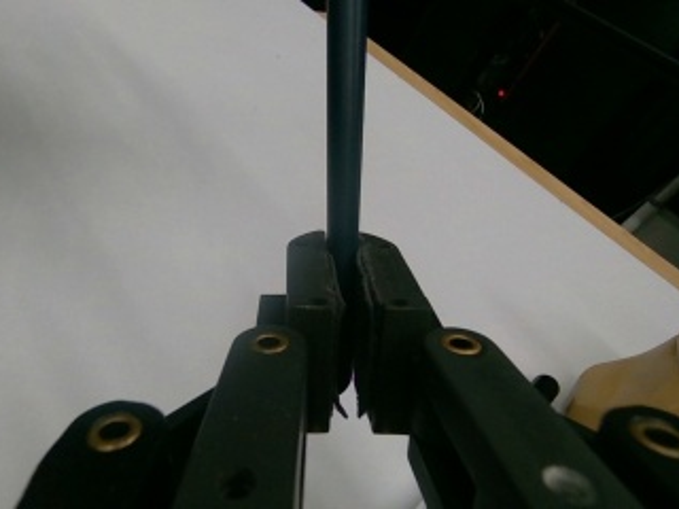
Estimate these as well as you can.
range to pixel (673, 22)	1.297 m
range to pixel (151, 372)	0.160 m
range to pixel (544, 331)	0.267 m
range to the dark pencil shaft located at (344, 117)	0.078 m
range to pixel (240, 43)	0.391 m
